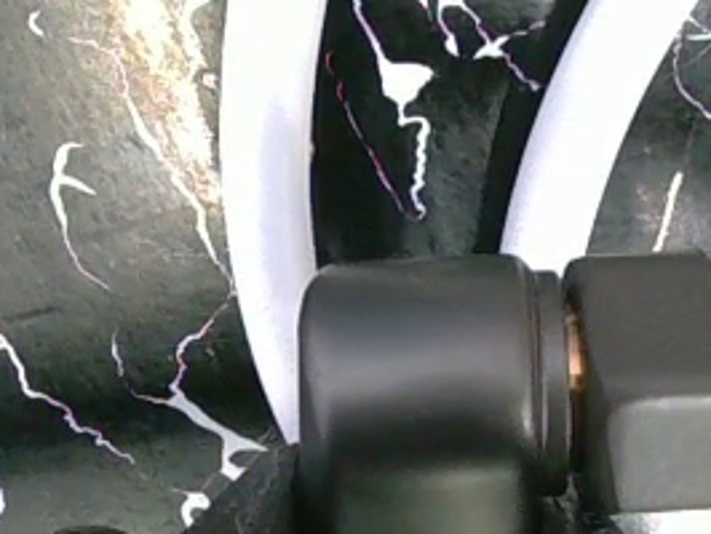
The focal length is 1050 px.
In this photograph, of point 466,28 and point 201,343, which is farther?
point 201,343

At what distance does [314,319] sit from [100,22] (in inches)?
2.98

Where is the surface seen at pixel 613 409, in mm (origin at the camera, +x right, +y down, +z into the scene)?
(25, 14, 100)

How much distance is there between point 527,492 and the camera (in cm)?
11.1

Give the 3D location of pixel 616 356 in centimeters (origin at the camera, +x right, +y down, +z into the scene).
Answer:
(2.6, 0.9, 10.2)

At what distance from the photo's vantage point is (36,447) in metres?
0.203

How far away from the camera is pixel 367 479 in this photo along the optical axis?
0.364ft

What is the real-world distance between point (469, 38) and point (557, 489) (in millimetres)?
78

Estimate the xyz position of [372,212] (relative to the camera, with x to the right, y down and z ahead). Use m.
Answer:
(0.003, -0.009, 0.180)

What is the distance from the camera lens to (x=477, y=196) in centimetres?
17.9

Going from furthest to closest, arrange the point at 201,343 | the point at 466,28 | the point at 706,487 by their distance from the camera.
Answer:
the point at 201,343 > the point at 466,28 > the point at 706,487

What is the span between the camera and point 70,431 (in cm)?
20.2

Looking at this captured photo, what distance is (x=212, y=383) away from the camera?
19.7 cm

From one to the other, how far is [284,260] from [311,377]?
64mm

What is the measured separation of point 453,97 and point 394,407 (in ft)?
0.251

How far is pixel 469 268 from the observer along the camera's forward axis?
112mm

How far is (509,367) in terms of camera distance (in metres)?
0.106

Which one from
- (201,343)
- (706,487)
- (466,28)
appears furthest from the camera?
(201,343)

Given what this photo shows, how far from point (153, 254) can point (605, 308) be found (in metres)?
0.099

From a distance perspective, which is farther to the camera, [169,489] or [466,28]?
[169,489]

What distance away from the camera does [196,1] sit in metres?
0.162

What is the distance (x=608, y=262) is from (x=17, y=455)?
0.137 metres
